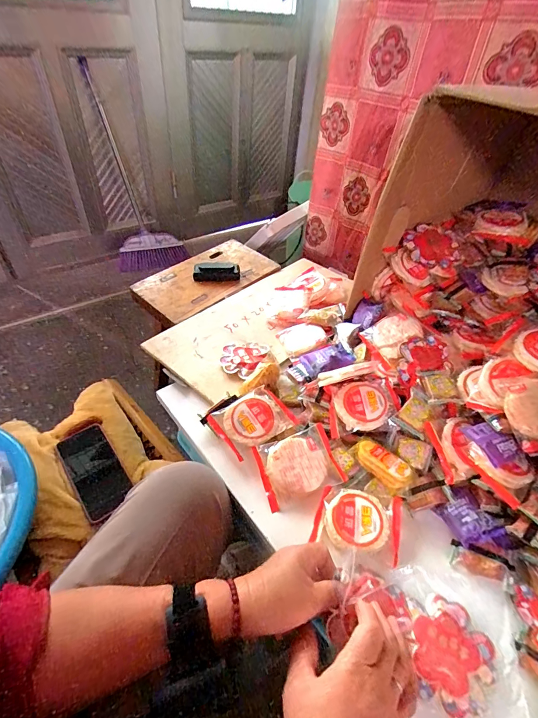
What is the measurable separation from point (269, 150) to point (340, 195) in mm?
1638

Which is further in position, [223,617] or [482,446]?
[482,446]

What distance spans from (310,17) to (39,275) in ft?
6.180

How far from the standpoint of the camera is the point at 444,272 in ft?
2.096

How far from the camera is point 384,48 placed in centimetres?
77.6

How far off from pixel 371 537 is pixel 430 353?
0.300 m

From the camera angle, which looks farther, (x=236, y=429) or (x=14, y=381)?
(x=14, y=381)

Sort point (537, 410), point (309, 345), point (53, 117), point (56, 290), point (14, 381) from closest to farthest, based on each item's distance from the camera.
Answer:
1. point (537, 410)
2. point (309, 345)
3. point (14, 381)
4. point (53, 117)
5. point (56, 290)

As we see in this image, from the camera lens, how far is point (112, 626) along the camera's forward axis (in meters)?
0.316

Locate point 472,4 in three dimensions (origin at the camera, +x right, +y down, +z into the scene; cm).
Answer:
(34.9, -60.7, 61.6)

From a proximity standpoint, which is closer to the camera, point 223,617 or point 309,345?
point 223,617

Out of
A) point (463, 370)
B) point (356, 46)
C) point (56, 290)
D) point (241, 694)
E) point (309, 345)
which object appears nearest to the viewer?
point (241, 694)

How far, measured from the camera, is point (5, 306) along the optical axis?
1.712 metres

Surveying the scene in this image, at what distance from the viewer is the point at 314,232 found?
1195 mm

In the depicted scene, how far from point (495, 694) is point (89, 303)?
1.751 m

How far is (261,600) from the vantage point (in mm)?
343

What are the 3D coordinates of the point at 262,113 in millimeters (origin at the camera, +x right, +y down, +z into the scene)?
(-37, -1476, 2161)

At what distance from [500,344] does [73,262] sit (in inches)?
81.35

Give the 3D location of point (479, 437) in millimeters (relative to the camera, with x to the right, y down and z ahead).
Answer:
(280, 104, 477)

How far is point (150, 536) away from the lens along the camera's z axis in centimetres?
41.3

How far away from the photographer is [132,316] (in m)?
1.558

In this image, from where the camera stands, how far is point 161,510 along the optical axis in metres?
0.435

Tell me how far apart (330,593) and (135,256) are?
202.8 cm
